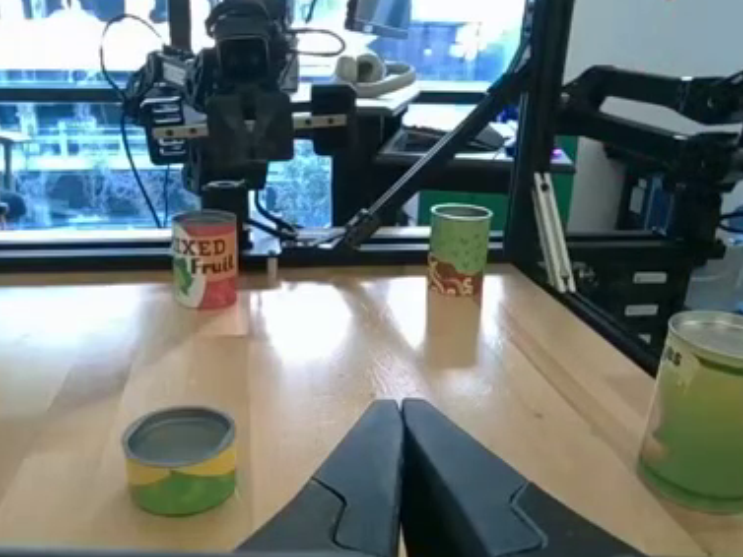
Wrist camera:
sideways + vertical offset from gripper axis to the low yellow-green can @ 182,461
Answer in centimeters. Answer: left 9.9 / down 14.8
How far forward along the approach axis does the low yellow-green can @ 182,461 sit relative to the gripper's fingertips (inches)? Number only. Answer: 8.6
